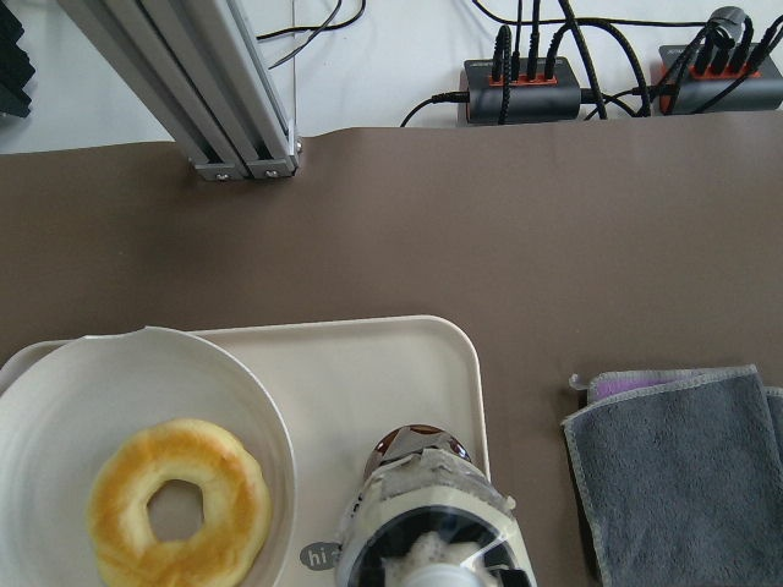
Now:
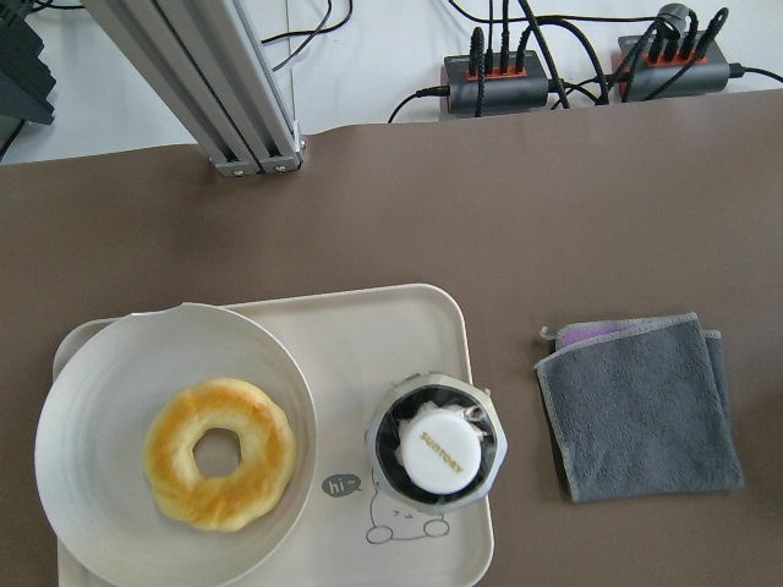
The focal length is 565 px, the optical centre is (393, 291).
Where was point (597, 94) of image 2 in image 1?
[636, 108]
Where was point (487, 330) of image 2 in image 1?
[506, 375]
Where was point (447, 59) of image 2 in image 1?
[467, 63]
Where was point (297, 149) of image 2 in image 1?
[292, 153]
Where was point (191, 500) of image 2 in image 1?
[139, 570]
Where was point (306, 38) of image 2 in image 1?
[310, 34]
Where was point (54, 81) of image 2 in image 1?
[33, 70]
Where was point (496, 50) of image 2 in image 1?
[523, 55]
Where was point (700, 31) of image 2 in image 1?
[753, 42]
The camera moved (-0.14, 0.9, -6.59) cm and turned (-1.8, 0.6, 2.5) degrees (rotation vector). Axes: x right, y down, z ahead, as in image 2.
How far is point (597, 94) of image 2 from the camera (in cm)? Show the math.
Same point in image 1: (636, 108)
Lens distortion: small
Corrected for the turn = (636, 108) rotated by (1.8, -0.6, -2.5) degrees = (623, 79)
Shift in x = 623 - 597 = 26 px
Pixels from centre = 623 - 393 = 230 px
Depth = (focal length × move right - pixels from centre × move ahead) / shift = (565 × (-0.14) - 230 × (-6.59)) / 26 = (-79.1 - (-1515.7)) / 26 = 1436.6 / 26 = 55.3 cm
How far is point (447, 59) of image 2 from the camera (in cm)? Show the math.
Same point in image 1: (467, 63)
Lens distortion: small
Corrected for the turn = (467, 63) rotated by (1.8, -0.6, -2.5) degrees = (451, 39)
Shift in y = 39 - 59 = -20 px
Pixels from centre = 39 - 291 = -252 px
Depth = (focal length × move down - pixels from centre × move ahead) / shift = (565 × 0.9 - (-252) × (-6.59)) / (-20) = (508.5 - 1660.68) / (-20) = -1152.18 / (-20) = 57.6 cm
